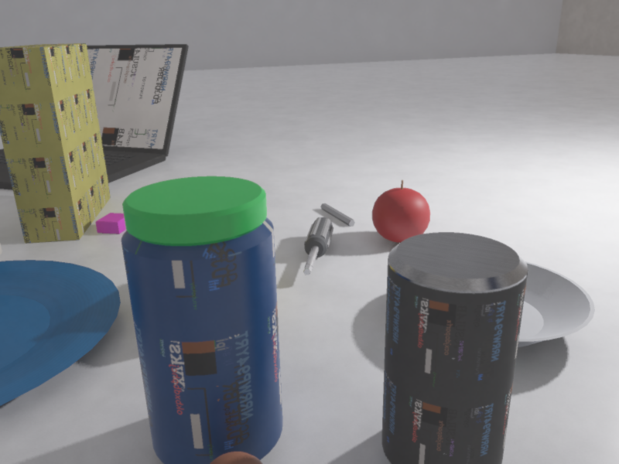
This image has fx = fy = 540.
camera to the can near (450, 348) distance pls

~245 mm

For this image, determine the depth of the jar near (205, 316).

~252 mm

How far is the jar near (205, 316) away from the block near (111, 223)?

~435 mm

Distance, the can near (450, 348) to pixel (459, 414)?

~37 mm

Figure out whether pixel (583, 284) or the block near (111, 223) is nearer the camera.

Pixel (583, 284)

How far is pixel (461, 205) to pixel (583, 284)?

~246 mm

